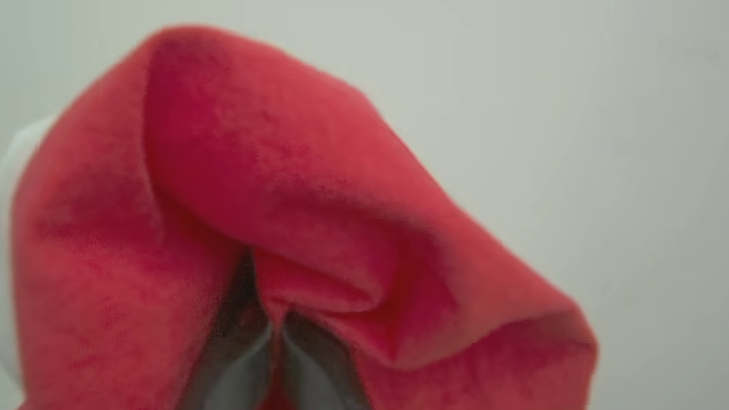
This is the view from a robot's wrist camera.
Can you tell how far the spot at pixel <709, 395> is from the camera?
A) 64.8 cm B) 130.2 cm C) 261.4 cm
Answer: A)
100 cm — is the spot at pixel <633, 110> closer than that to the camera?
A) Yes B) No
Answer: A)
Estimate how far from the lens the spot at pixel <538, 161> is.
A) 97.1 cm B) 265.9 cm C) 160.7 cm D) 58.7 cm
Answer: D)
